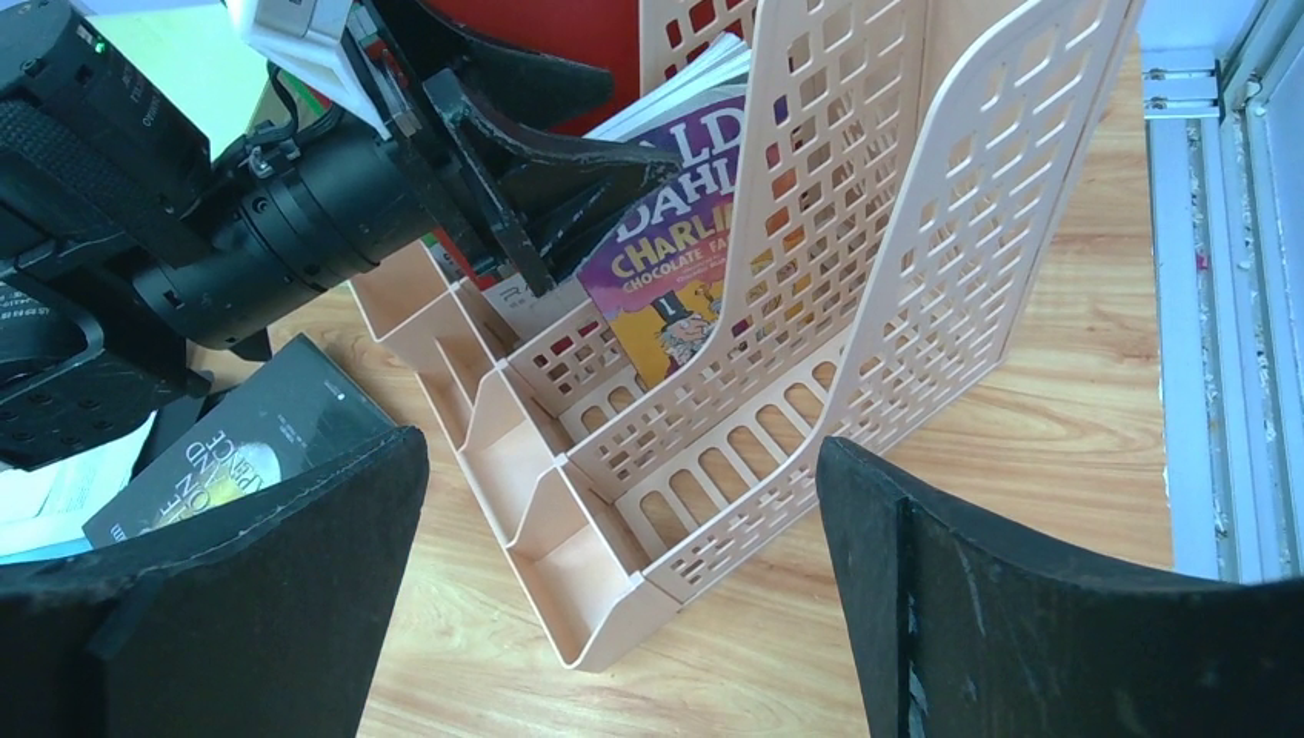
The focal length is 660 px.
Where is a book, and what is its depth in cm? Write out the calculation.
Pixel: (296, 415)
Opposite edges: (91, 516), (349, 379)
Apparent span = √((349 - 91)² + (516 - 379)²) = 292 px
Physical span ≈ 22.0 cm
Distance = focal length · physical span / apparent span = 660 · 22.0 / 292 = 49.7 cm
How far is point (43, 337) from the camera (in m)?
0.22
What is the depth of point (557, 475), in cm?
36.9
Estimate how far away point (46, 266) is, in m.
0.21
